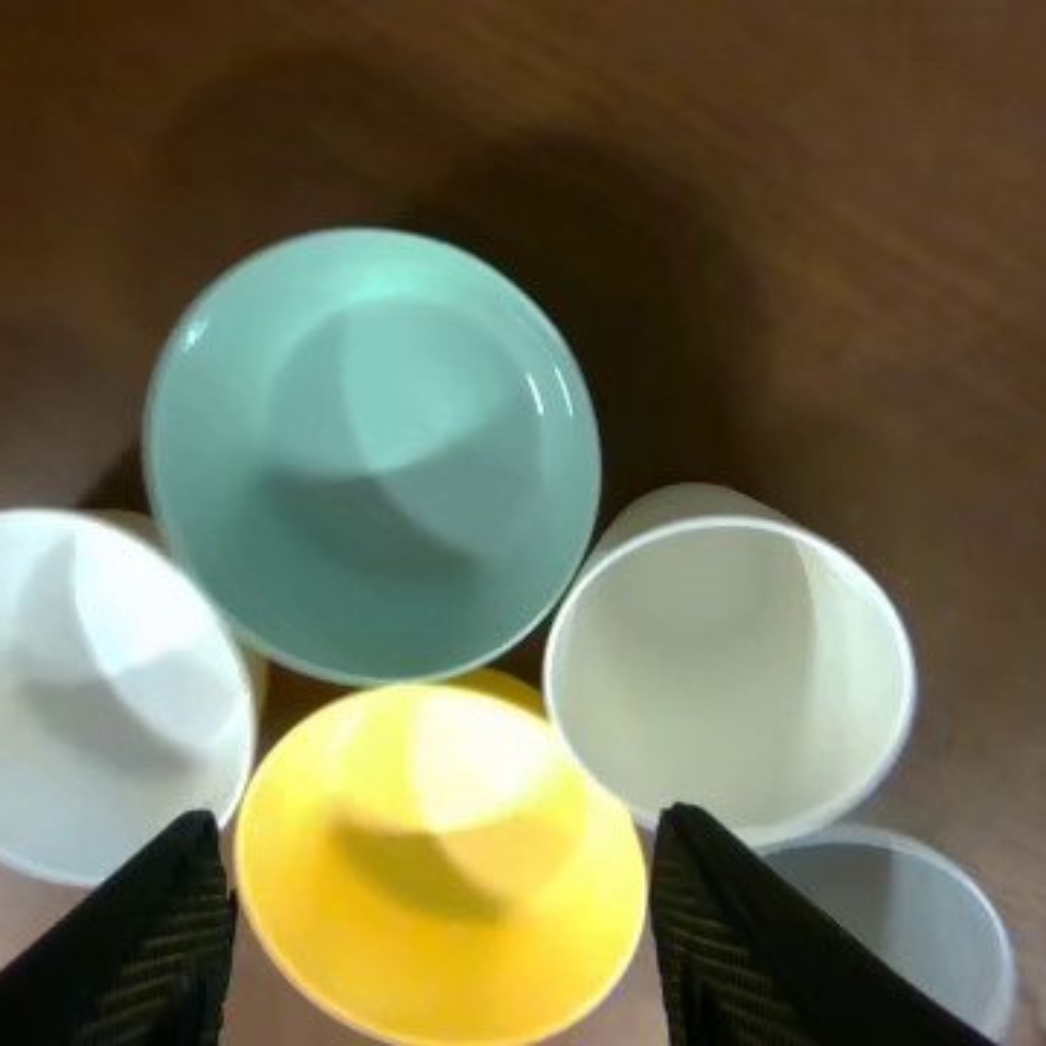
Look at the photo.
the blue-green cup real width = 11.9 cm
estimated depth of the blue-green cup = 29.4 cm
